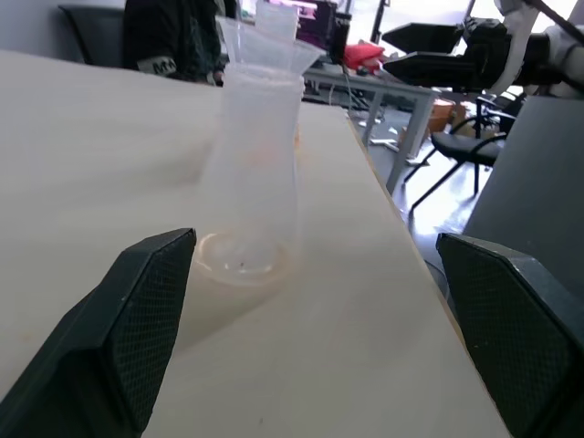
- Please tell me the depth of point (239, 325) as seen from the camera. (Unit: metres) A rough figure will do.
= 0.21
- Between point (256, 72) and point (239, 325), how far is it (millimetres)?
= 140
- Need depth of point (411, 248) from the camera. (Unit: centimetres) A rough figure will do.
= 32
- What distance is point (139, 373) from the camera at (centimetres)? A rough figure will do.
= 7
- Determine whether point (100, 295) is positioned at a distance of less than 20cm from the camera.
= yes
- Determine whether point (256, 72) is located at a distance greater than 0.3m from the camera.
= no
